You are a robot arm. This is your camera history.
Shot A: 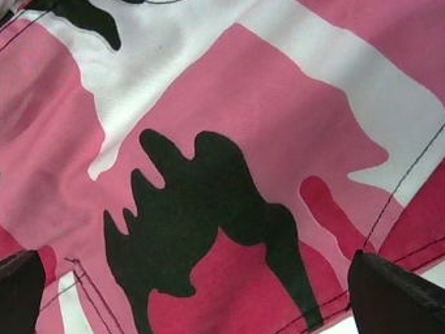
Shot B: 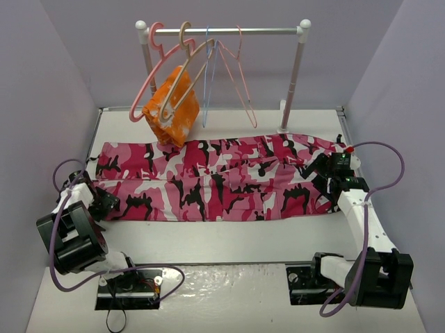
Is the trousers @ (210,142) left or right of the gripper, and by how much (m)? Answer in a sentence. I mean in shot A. I need to move sideways to line up with the trousers @ (210,142), and the move is 0.007 metres to the right.
